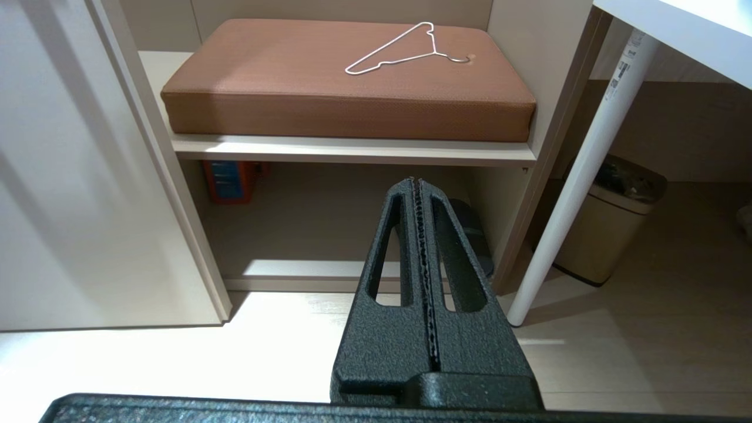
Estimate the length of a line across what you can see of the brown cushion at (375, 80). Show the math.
True size ≈ 68.3 cm
Endpoints: (174, 75), (523, 84)
Apparent size = √((523 - 174)² + (84 - 75)²) = 349 px
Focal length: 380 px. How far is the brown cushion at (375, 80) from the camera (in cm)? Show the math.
Depth = focal length × true size / apparent size = 380 × 68.3 / 349 = 74.4 cm
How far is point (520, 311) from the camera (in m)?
0.88
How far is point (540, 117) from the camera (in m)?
0.70
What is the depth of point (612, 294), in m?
1.02
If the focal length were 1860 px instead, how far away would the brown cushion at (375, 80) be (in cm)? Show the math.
Depth = focal length × true size / apparent size = 1860 × 68.3 / 349 = 364.0 cm
